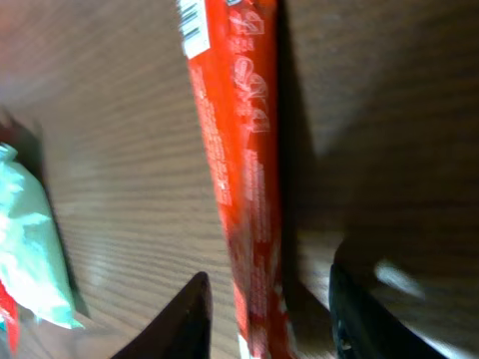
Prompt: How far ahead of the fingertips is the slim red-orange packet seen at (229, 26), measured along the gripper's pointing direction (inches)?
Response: 0.5 in

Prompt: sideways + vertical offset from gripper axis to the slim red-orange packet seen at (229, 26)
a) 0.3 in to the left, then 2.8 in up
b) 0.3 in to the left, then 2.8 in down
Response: a) 0.3 in to the left, then 2.8 in up

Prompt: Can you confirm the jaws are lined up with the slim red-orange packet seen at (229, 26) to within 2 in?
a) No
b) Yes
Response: a) No

